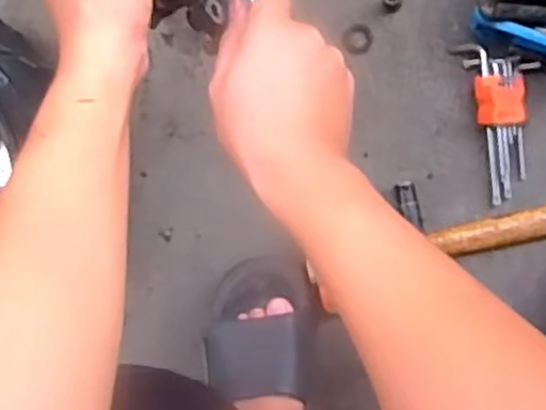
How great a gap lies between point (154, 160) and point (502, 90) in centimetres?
39.1

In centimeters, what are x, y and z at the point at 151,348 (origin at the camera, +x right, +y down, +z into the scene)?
(-13.4, 15.9, 84.1)

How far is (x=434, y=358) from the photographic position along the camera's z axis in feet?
1.057

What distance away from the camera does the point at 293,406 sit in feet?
2.382

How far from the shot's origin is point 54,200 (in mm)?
369

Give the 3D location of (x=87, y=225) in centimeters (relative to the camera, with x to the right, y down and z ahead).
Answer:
(-9.1, 1.0, 37.1)

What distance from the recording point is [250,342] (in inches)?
31.46

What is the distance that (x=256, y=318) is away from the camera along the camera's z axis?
2.627 feet

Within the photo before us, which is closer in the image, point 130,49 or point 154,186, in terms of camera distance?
point 130,49

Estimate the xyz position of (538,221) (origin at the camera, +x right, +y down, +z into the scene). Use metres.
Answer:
(0.272, 0.017, 0.751)

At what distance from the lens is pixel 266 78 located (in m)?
0.413

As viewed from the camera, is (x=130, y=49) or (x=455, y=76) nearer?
(x=130, y=49)

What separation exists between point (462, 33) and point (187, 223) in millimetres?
370

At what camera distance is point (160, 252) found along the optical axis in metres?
0.850

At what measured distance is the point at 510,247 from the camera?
76.5 cm

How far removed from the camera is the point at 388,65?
80.3 cm

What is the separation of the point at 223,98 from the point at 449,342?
0.628 feet

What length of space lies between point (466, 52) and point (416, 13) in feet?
0.226

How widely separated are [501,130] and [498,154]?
2.6 cm

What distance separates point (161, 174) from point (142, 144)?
4.2 centimetres
